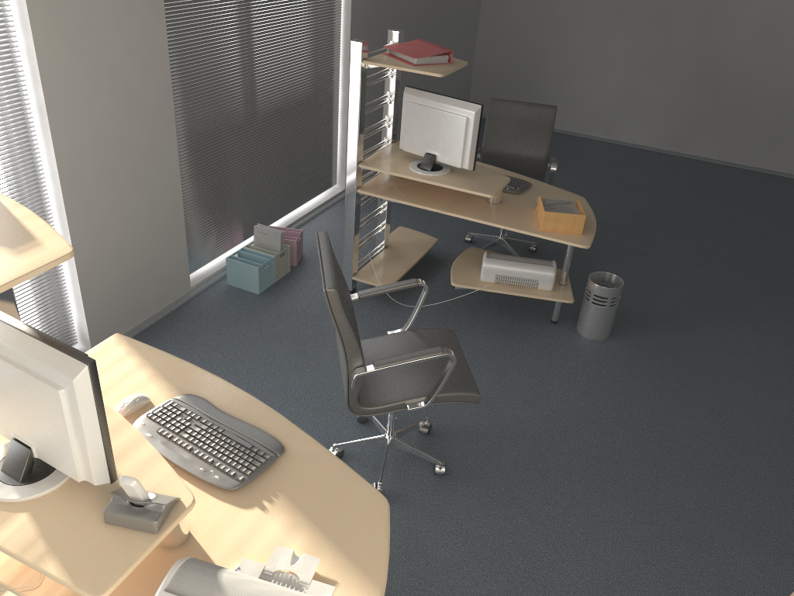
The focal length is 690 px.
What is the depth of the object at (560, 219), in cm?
387.5
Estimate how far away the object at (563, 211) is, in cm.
384.6
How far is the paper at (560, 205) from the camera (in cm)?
385.6
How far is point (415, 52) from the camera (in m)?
3.801
